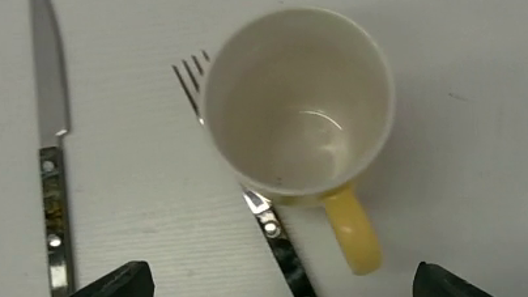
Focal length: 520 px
Input: If we want the gripper farther from the cream mug at (303, 106), do we nudge it right or left?
Options: left | right
Output: left
Input: Looking at the picture, is the knife at (52, 152) to the right or to the left of the fingertips?
Options: left | right
Output: left
Input: On screen, is the knife at (52, 152) positioned down or up compared with the cream mug at (303, 106)?
Options: down | up
Output: down
